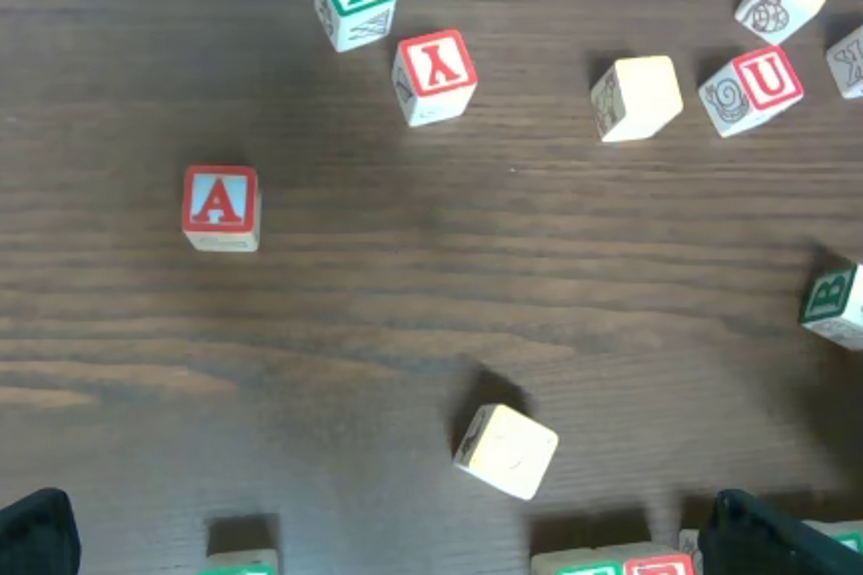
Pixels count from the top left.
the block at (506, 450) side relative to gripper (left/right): Right.
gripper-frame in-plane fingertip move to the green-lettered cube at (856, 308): Right 221mm, down 64mm.
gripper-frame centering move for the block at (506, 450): Right 51mm, down 103mm.
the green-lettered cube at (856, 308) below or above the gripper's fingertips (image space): Above.
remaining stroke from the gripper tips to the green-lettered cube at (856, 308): 198mm.
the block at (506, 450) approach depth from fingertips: 144mm.
